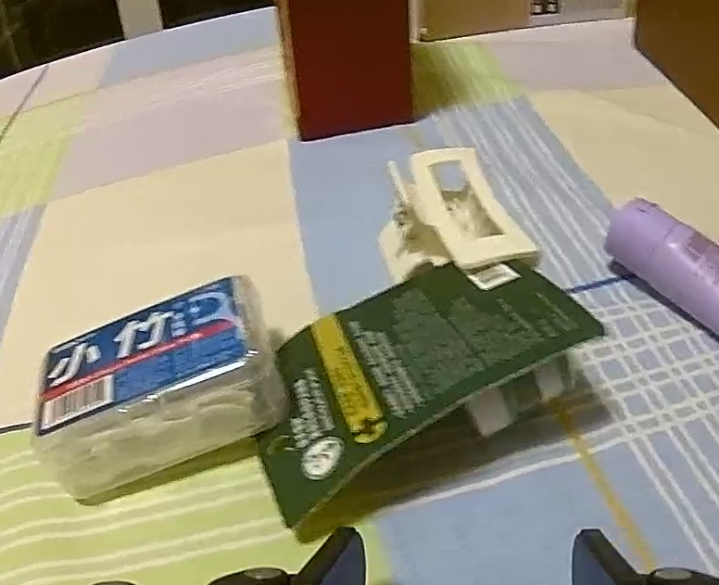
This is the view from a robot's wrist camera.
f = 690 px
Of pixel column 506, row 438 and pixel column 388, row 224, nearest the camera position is pixel column 506, row 438.
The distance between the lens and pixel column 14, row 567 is 20 centimetres.
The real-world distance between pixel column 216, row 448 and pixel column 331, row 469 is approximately 5 centimetres.
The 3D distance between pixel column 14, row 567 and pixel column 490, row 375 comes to 17 centimetres.
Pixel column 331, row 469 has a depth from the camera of 19 centimetres.
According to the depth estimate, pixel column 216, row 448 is 22 centimetres from the camera.
